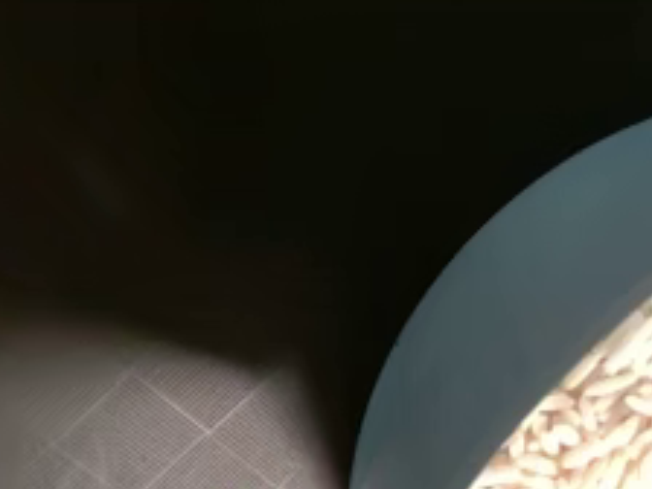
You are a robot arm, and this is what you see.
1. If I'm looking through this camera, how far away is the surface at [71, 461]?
114 mm
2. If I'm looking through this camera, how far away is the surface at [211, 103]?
102 mm
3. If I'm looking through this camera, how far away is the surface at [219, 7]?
98 mm
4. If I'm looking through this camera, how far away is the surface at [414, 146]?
107 mm
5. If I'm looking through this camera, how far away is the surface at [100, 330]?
109 mm
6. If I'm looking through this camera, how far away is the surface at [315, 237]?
109 mm
